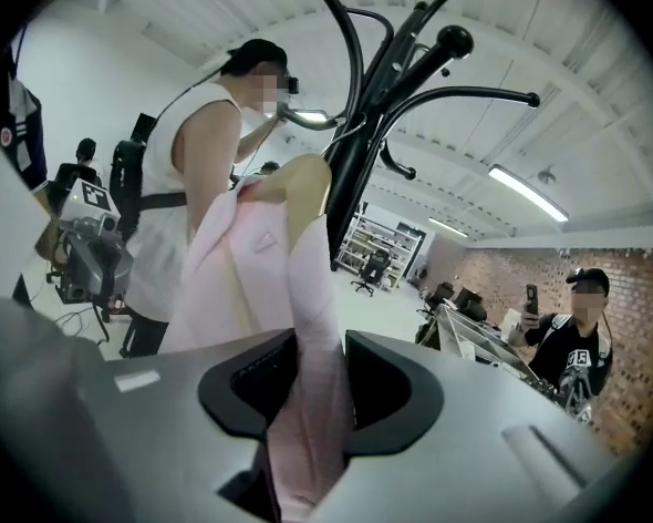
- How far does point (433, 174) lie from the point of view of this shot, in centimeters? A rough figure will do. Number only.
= 258
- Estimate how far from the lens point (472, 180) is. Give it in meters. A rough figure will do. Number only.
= 2.04
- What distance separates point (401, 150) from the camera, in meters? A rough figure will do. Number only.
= 2.36
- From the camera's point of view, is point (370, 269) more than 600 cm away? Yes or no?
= no
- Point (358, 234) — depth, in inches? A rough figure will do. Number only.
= 188
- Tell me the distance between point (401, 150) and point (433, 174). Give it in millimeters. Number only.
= 806
